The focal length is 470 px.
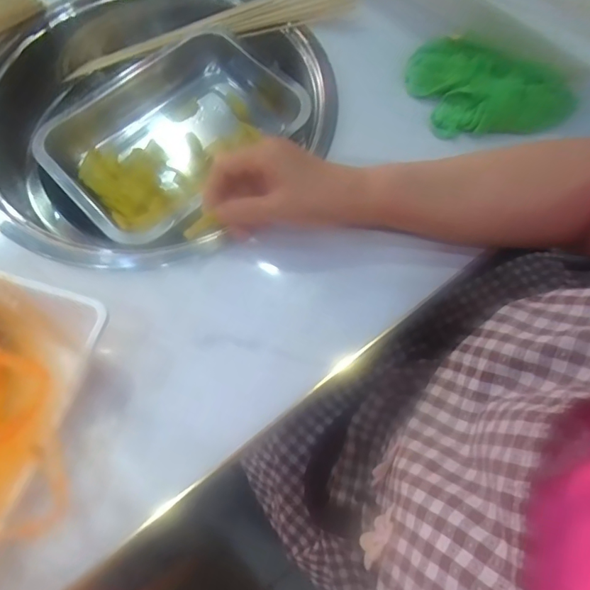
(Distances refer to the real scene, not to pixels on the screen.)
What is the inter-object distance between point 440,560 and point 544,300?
0.196m

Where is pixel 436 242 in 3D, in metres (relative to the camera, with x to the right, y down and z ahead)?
(0.130, -0.048, 0.431)

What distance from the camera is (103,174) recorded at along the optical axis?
1.703 feet

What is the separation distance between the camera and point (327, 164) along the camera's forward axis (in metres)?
0.398

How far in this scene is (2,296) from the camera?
0.351 m

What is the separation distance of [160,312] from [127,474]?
13.4cm

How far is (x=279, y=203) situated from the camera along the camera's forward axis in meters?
0.403

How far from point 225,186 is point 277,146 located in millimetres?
58

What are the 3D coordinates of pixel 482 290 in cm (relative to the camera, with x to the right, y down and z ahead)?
(25.6, -0.6, 64.1)

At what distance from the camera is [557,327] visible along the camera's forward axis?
314 millimetres

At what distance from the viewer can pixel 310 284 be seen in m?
0.426

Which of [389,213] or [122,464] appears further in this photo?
[389,213]

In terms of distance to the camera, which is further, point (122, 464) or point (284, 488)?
point (284, 488)

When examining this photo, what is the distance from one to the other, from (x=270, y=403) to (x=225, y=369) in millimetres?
48

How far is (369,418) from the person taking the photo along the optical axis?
1.675ft

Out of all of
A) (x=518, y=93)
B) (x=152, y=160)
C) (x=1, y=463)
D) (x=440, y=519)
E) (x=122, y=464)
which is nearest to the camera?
(x=440, y=519)

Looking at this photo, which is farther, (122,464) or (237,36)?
(237,36)

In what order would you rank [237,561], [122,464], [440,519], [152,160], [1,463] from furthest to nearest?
[237,561] → [152,160] → [122,464] → [1,463] → [440,519]

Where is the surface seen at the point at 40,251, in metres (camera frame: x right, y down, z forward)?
(-0.238, -0.041, 0.440)

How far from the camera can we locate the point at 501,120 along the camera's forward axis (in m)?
0.478

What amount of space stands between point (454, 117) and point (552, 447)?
1.192ft

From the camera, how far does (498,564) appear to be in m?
0.236

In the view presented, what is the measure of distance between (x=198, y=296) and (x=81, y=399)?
0.414ft
